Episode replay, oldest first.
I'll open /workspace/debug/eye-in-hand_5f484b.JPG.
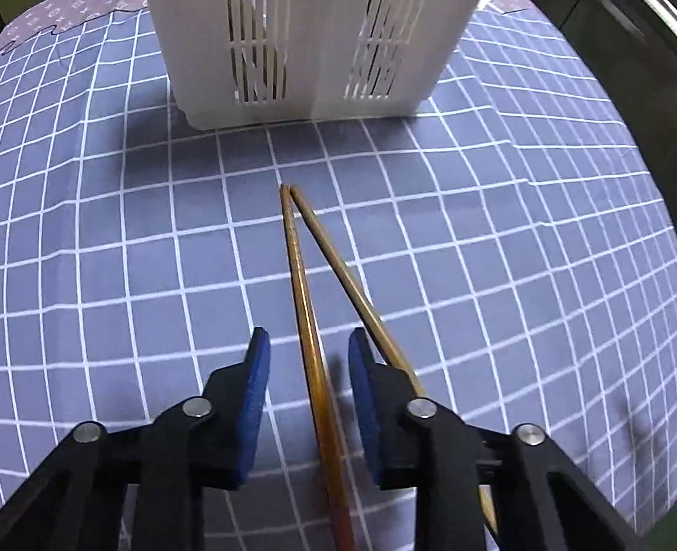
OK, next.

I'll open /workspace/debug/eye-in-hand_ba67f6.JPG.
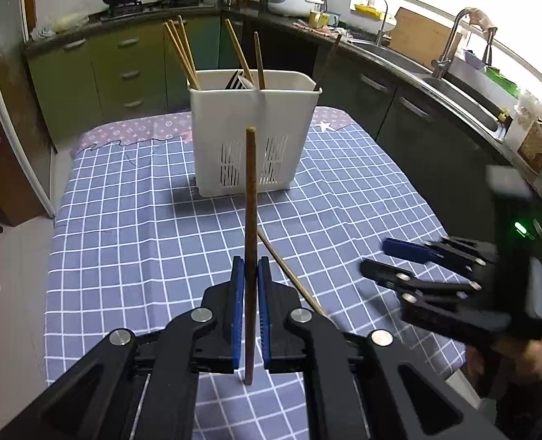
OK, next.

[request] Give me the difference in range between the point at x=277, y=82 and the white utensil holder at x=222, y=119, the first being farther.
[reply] Roughly 0.039 metres
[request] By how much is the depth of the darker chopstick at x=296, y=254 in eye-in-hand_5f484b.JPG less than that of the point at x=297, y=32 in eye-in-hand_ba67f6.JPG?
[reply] 0.784 metres
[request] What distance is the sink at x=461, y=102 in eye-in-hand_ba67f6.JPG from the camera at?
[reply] Roughly 0.761 metres
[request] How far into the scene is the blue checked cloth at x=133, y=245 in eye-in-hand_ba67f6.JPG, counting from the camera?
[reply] Roughly 0.283 metres
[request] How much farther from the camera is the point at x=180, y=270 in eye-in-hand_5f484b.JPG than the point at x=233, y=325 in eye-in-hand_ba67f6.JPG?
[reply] 0.073 metres
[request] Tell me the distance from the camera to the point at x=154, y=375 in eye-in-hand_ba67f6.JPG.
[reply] Roughly 0.052 metres
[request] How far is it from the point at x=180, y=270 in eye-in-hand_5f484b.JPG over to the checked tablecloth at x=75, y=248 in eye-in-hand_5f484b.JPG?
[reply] Roughly 0.059 metres
